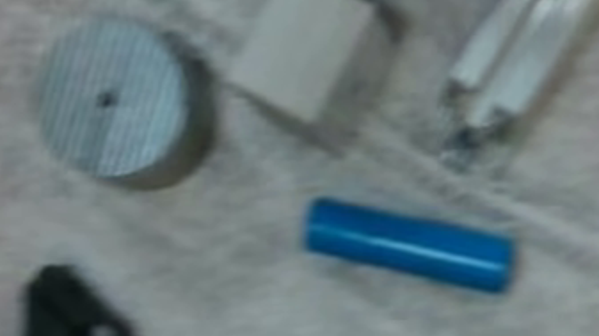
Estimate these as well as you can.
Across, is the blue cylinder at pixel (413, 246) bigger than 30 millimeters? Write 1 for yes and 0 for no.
0
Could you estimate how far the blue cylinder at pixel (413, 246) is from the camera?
332 millimeters
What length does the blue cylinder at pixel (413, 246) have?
66 millimeters
